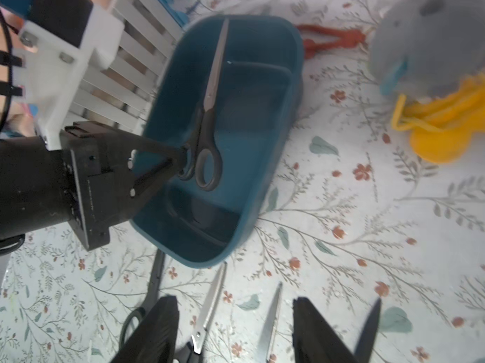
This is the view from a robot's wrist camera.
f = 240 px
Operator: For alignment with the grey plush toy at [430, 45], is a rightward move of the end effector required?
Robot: yes
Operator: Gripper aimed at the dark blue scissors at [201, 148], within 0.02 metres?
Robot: no
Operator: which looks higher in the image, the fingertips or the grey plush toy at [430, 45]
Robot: the grey plush toy at [430, 45]
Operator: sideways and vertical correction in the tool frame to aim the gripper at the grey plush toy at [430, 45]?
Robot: 13.8 centimetres to the right, 9.2 centimetres up
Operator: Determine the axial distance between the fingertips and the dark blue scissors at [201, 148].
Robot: 14.9 centimetres
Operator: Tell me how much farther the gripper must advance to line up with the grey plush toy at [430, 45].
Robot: 12.6 centimetres
